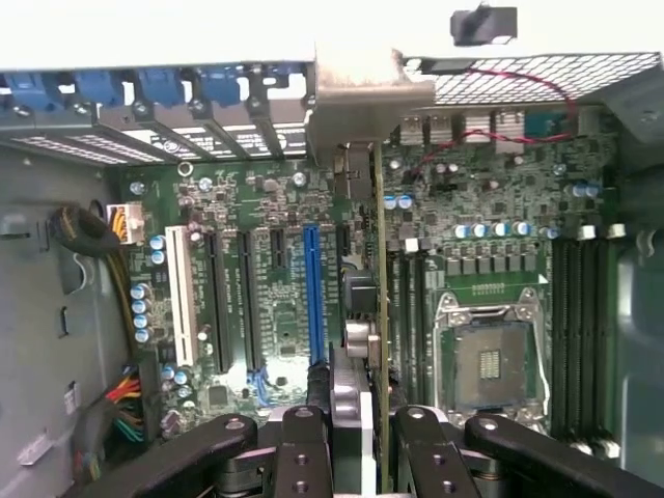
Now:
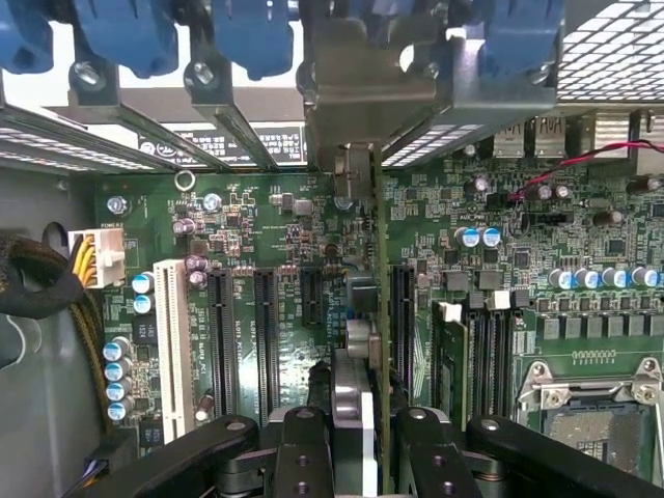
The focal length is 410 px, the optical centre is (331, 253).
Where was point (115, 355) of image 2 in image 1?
[140, 295]
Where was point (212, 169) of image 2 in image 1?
[204, 160]
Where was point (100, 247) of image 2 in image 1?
[128, 215]
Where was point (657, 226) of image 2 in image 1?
[529, 192]
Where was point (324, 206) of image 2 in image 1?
[285, 184]
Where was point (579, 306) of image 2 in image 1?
[475, 252]
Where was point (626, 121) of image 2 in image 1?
[487, 117]
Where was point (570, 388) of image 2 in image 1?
[470, 311]
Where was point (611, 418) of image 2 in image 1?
[502, 333]
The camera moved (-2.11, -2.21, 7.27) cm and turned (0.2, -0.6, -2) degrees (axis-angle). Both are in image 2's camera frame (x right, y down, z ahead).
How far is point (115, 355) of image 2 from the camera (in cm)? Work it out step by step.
Same point in image 1: (140, 295)
Lens distortion: small
Corrected for the turn = (140, 295) rotated by (-0.2, 0.6, 2) degrees = (144, 290)
Disparity in y = 290 - 355 = -65 px
Pixels from centre = 290 - 253 = 37 px
Depth = (focal length * move down - pixels from centre * move ahead) / disparity = (410 * (-2.21) - 37 * 7.27) / (-65) = (-906.1 - 268.99) / (-65) = -1175.09 / (-65) = 18.1 cm
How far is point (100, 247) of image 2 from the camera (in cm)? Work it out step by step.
Same point in image 1: (128, 215)
Lens distortion: small
Corrected for the turn = (128, 215) rotated by (-0.2, 0.6, 2) degrees = (135, 210)
Disparity in y = 210 - 247 = -37 px
Pixels from centre = 210 - 253 = -43 px
Depth = (focal length * move down - pixels from centre * move ahead) / disparity = (410 * (-2.21) - (-43) * 7.27) / (-37) = (-906.1 - (-312.61)) / (-37) = -593.49 / (-37) = 16.0 cm
